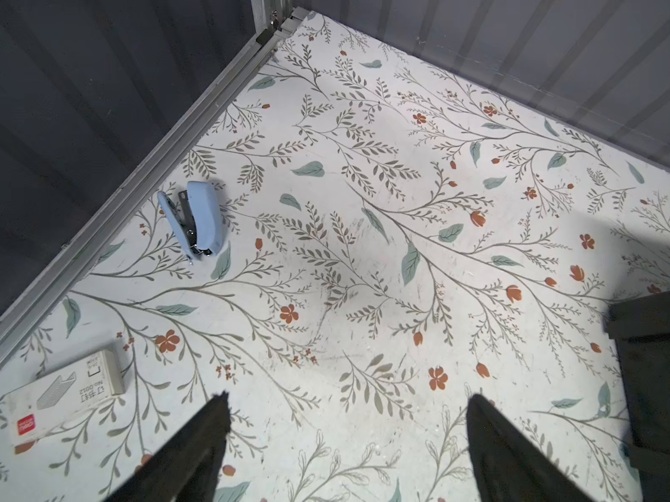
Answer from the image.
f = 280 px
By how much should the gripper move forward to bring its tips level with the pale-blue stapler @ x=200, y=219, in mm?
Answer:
145 mm in the pointing direction.
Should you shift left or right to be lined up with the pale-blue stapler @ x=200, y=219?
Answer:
Left, that's it.
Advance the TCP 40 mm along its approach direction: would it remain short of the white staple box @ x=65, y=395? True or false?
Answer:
True
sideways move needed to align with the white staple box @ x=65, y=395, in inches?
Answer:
7.0 in left, approximately.
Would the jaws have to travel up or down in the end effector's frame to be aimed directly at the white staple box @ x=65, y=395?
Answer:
Move the gripper down.
